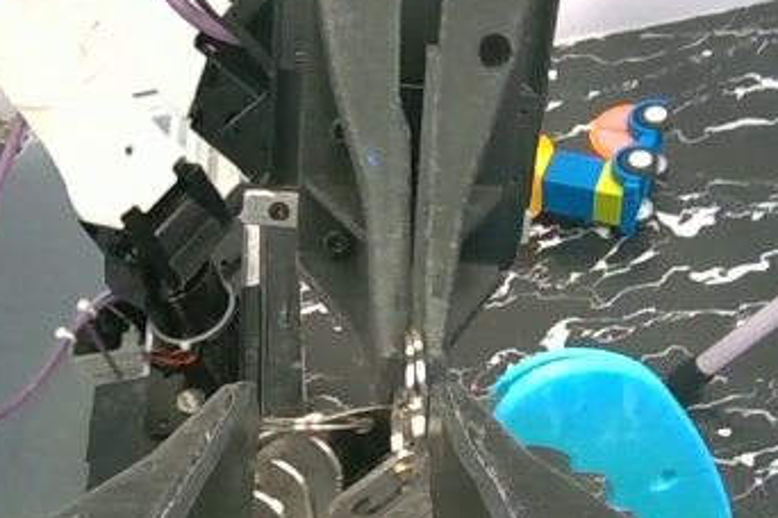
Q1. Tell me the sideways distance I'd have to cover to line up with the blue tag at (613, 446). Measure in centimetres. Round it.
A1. right 5 cm

